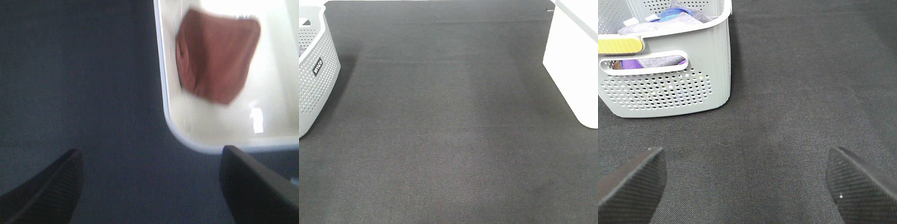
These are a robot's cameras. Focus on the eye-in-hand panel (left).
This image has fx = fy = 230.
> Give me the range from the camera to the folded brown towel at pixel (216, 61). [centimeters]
In this image, the depth of the folded brown towel at pixel (216, 61) is roughly 44.3 centimeters.
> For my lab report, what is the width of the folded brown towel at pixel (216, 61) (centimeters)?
The physical width of the folded brown towel at pixel (216, 61) comes out to 14.4 centimeters.
